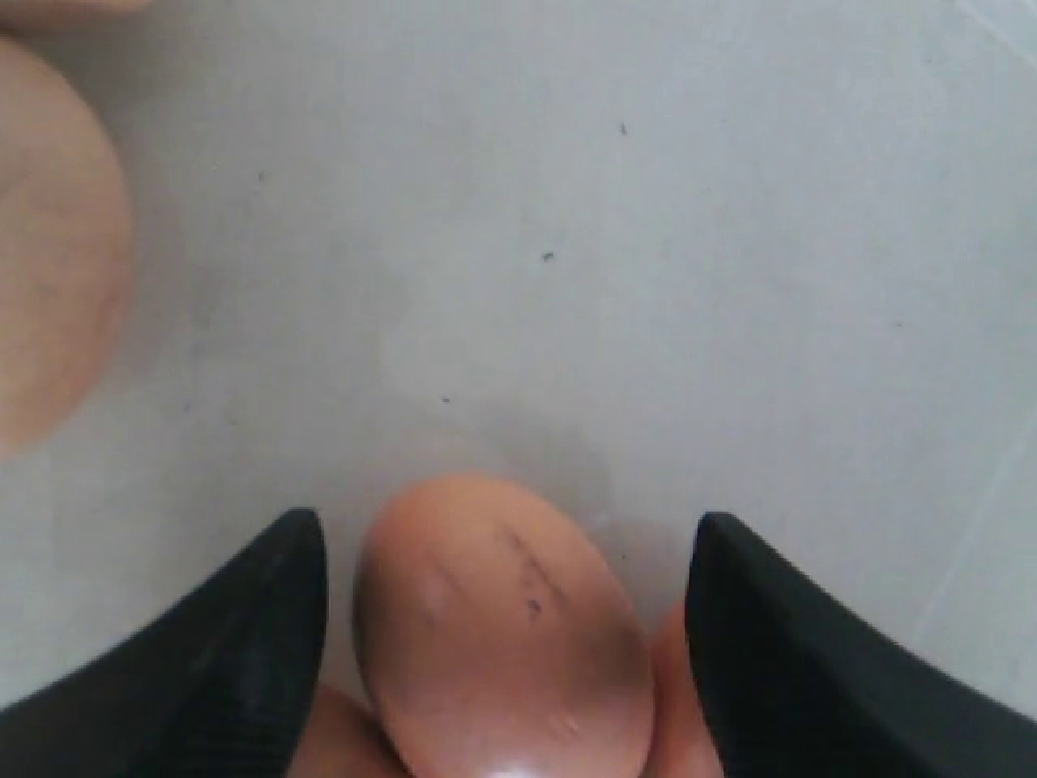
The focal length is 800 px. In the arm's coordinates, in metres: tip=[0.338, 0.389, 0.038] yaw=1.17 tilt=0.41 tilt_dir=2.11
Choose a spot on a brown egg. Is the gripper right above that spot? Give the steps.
Brown egg: pixel (495, 623)
Going straight down, the gripper lands at: (512, 568)
Offset right in the picture ≈ -0.006 m
Offset up in the picture ≈ -0.005 m
Picture right, in the arm's axes = (cos(yaw), sin(yaw)) = (cos(1.17), sin(1.17)) = (0.390, 0.921)
Picture up, in the arm's axes = (-sin(yaw), cos(yaw)) = (-0.921, 0.390)
Move = offset right · picture right + offset up · picture up = -0.006 · (0.390, 0.921) + (-0.005) · (-0.921, 0.390) = (0.002, -0.007) m
Target = tip + move = (0.338, 0.389) + (0.002, -0.007) = (0.340, 0.382) m
Length of the move = √(0.002² + (-0.007)²) = 0.007 m
Lined up (within 0.02 m)? 0.007 < 0.02, so yes
